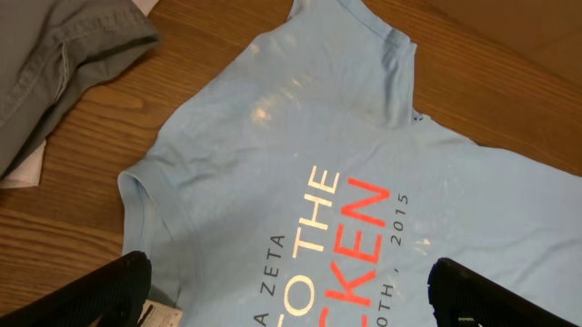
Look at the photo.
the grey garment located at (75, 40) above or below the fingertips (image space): Above.
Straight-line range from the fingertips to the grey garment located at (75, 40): 23.2 centimetres.
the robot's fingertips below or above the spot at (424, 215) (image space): Below.
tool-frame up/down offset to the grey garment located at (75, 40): 6.0 centimetres up.
